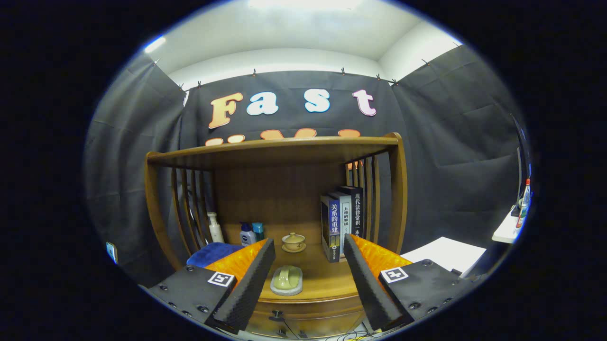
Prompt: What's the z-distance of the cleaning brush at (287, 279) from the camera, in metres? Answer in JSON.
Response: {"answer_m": 0.288}

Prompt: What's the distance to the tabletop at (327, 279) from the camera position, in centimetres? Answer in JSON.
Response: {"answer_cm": 33.5}

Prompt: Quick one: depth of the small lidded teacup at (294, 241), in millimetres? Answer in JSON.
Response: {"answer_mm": 512}

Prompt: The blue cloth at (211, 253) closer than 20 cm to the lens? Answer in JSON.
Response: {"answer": false}

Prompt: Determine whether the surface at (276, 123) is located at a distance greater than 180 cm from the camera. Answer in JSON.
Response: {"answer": false}

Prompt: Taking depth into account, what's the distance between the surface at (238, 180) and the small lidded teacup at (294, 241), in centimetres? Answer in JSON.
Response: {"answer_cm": 35.8}

